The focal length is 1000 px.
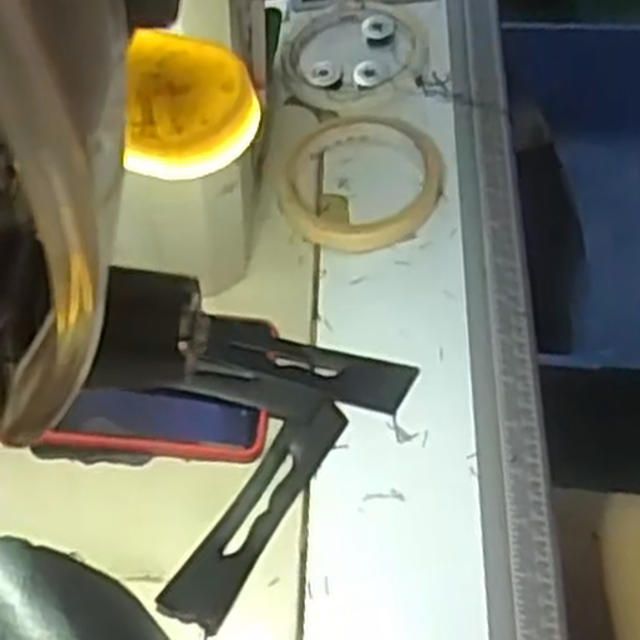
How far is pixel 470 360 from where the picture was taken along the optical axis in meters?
0.51

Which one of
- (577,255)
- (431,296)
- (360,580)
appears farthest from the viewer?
(577,255)

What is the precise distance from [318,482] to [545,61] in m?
1.16

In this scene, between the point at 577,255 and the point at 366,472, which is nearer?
the point at 366,472

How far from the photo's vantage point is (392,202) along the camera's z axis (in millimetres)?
564

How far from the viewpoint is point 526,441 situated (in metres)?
0.50

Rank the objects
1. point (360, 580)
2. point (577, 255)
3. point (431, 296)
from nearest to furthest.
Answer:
point (360, 580) → point (431, 296) → point (577, 255)

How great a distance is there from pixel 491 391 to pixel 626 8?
141.8 cm

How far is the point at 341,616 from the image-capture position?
1.460 ft

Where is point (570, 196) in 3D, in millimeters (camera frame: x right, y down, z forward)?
(362, -179, 1434)

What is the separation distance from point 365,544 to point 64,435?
151 mm

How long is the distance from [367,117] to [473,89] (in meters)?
0.07

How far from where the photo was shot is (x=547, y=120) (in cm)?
146.6

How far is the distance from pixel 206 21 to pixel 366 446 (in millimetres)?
215

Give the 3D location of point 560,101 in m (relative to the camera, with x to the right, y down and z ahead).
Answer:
(0.358, -0.325, 1.472)

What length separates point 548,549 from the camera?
1.530ft

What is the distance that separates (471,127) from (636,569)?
0.27 meters

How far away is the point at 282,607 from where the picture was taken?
1.463ft

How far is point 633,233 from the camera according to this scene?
4.666ft

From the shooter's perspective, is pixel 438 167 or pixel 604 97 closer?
pixel 438 167

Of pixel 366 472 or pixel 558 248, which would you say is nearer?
pixel 366 472

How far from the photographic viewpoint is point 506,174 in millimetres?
594

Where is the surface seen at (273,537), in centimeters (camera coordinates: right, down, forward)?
(-2.1, 9.9, 46.2)
